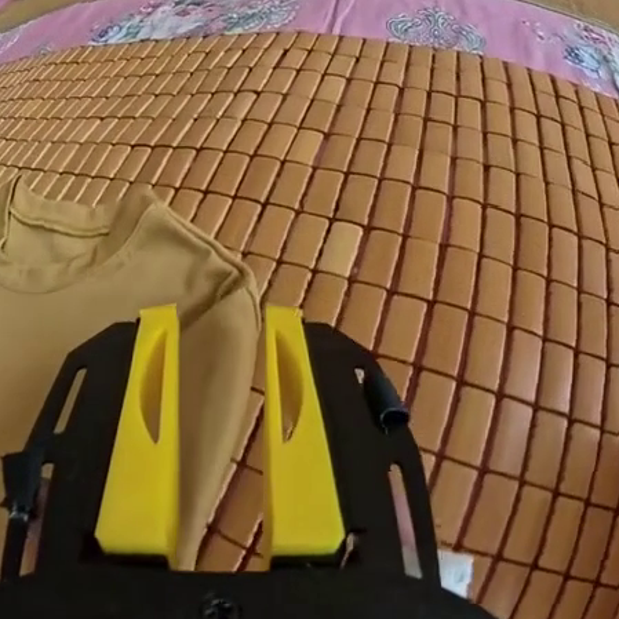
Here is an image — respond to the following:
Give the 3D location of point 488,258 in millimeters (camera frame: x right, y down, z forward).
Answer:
(104, -28, 214)

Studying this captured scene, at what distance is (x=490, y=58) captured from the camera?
0.30 metres

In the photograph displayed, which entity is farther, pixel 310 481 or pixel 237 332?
pixel 237 332

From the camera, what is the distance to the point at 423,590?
0.05 meters

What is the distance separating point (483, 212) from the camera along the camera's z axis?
0.750 ft

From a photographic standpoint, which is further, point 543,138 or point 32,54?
point 32,54

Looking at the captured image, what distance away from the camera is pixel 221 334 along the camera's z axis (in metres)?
0.20

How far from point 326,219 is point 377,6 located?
1.014 feet

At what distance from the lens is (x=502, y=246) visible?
216 mm

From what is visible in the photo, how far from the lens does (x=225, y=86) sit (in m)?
0.30

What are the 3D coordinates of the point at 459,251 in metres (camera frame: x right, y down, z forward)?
(0.086, -0.032, 0.215)

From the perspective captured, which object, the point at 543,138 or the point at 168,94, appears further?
the point at 168,94

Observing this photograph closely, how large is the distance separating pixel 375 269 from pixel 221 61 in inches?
10.36

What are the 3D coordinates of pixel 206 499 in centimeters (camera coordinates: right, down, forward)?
(-4.7, 9.3, 17.1)

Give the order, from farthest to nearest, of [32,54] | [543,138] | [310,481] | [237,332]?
[32,54] → [543,138] → [237,332] → [310,481]

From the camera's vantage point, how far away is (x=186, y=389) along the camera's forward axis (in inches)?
7.63

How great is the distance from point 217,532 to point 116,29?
0.58m

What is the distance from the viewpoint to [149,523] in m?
0.06

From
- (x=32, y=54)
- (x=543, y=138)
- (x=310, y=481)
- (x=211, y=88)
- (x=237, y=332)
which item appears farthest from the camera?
(x=32, y=54)

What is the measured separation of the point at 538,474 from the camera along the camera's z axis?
0.543 feet

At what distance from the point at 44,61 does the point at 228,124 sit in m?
0.38

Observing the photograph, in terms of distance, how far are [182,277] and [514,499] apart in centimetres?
21.5

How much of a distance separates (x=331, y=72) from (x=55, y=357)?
30.7 cm
